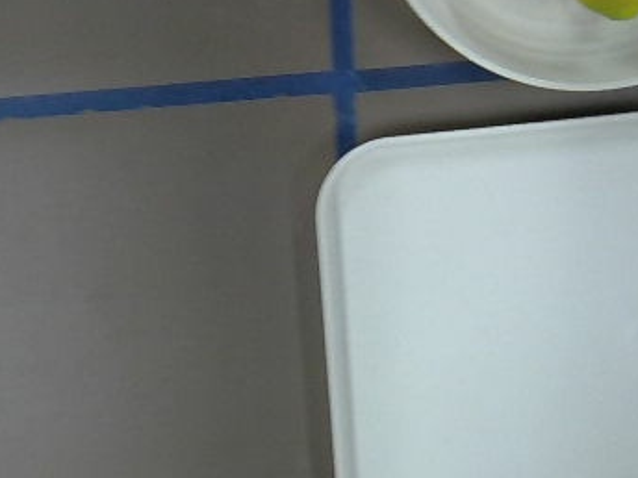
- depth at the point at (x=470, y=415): 0.432 m
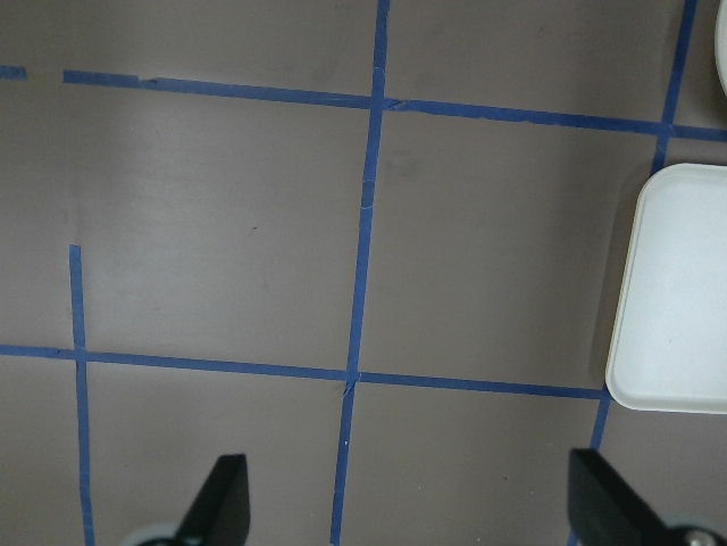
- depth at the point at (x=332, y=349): 0.479 m
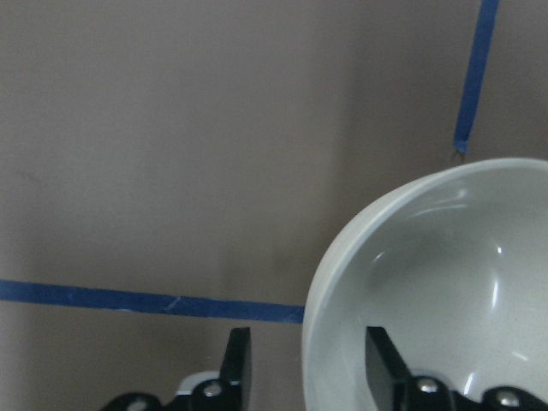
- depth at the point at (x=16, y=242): 0.191 m
